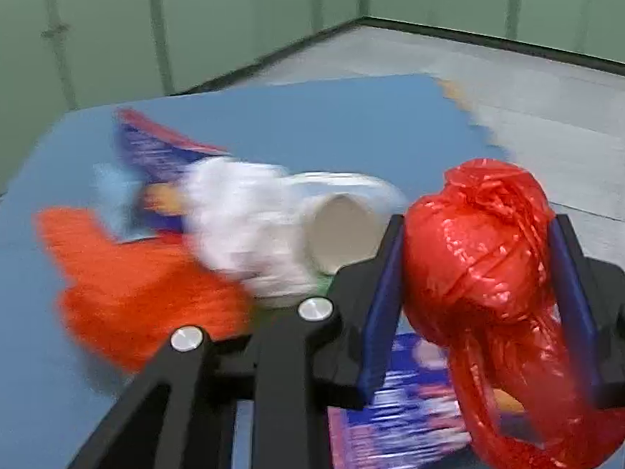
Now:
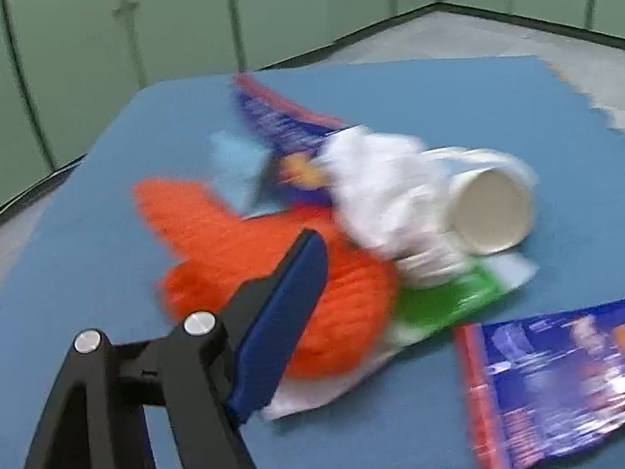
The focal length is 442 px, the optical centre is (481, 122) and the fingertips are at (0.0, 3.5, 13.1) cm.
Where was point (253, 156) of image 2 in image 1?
[126, 186]
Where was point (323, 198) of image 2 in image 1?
[182, 225]
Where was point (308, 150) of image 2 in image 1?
[178, 178]
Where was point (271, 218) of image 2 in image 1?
[140, 243]
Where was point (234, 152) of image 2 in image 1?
[112, 182]
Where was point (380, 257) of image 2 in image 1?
[227, 278]
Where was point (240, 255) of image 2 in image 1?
[111, 277]
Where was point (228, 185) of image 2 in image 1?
[107, 212]
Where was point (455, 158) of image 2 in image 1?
[317, 182]
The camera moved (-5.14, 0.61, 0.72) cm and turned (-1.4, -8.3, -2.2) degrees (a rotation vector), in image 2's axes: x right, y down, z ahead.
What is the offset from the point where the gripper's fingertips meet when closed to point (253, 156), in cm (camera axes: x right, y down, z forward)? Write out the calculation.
Same point in image 1: (126, 186)
Lens distortion: too large to triangulate
Depth by eye: about 20.3 cm
Right of the camera: about -11.6 cm
Down from the camera: about 1.7 cm
From the fingertips = (right, down, depth) - fingertips = (-11.6, 1.7, 20.3) - (0.0, 3.5, 13.1) = (-11.6, -1.8, 7.2) cm
If I closed now, would that point be between the fingertips? no
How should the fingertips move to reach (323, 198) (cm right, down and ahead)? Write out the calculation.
Same point in image 1: (182, 225)
Lens distortion: too large to triangulate
Depth by eye: about 19.7 cm
Right of the camera: about -7.4 cm
Down from the camera: about 3.6 cm
From the fingertips = (right, down, depth) - fingertips = (-7.4, 3.6, 19.7) - (0.0, 3.5, 13.1) = (-7.4, 0.1, 6.6) cm
If I closed now, would that point be between the fingertips? no
